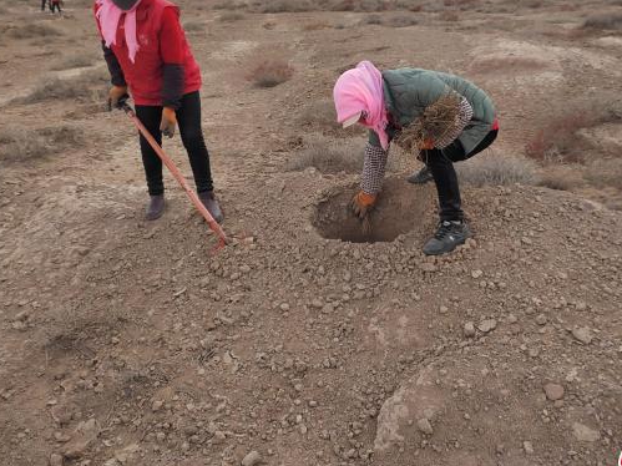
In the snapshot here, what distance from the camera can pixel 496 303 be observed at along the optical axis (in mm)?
2708

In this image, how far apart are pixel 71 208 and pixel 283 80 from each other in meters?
5.84

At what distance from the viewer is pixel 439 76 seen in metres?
2.83

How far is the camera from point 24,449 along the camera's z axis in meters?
2.63

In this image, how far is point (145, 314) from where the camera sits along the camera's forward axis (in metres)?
3.26

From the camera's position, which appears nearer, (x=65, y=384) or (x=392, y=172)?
(x=65, y=384)

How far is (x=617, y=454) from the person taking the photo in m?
2.09

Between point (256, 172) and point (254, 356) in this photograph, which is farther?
point (256, 172)

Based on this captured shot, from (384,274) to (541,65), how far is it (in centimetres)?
723

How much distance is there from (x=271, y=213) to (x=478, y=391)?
73.0 inches

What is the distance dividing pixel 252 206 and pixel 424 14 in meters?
16.9

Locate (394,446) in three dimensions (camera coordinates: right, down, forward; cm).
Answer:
(36, 90, 228)

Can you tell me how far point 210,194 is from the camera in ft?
12.3

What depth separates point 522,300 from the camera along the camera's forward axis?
8.82 ft

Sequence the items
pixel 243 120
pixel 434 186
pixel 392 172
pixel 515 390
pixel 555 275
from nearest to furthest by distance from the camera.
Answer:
pixel 515 390 < pixel 555 275 < pixel 434 186 < pixel 392 172 < pixel 243 120

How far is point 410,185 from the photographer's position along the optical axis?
11.5ft

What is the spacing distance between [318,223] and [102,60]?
33.4ft

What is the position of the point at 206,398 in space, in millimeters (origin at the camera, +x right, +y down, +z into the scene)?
(-516, 816, 2724)

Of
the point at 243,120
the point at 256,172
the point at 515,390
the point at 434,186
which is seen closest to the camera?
the point at 515,390

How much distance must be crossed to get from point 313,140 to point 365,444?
4.20 metres

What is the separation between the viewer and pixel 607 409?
2185mm

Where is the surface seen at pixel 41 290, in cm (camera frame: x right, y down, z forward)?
(-175, 37, 359)
